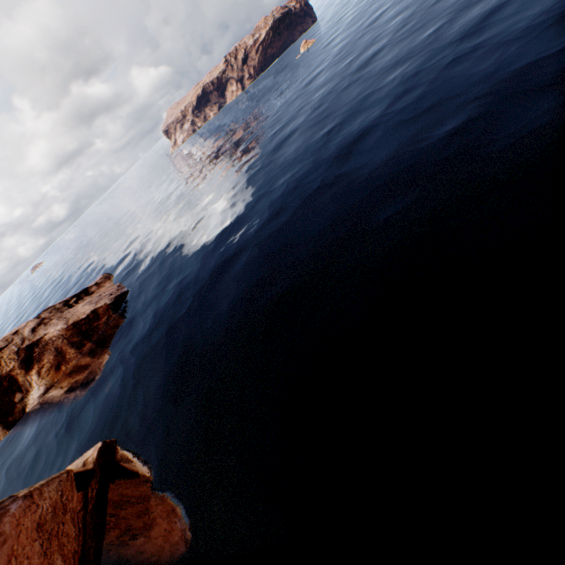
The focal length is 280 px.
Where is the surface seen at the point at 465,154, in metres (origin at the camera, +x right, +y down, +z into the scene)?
(13.29, -9.32, 20.50)

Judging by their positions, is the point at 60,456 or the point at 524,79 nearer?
the point at 524,79

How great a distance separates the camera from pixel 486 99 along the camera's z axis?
2302 centimetres

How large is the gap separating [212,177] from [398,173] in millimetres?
49083

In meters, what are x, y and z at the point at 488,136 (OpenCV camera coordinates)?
(14.79, -10.48, 20.27)

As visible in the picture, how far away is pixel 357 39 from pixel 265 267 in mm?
66422

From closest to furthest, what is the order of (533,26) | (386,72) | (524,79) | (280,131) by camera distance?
(524,79) → (533,26) → (386,72) → (280,131)

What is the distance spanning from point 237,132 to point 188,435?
80.2 meters

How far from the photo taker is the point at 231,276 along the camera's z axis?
29.9 m

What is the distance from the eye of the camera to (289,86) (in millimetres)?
76062

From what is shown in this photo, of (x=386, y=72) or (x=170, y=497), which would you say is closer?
(x=170, y=497)

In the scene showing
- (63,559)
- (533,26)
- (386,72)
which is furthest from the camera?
(386,72)

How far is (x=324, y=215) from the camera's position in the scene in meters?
26.5

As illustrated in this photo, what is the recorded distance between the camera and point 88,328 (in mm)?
42875

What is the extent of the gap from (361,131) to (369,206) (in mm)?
14998

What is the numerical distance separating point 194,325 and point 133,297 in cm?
2203

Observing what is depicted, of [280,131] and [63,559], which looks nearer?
[63,559]

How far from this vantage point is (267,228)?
31812 millimetres

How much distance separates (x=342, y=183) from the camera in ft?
92.7

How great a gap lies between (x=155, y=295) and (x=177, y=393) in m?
19.9

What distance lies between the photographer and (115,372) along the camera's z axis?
105 ft

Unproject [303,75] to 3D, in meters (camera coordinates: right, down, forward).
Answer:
(5.47, -54.55, 74.44)

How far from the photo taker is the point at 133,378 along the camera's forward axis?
2880 cm
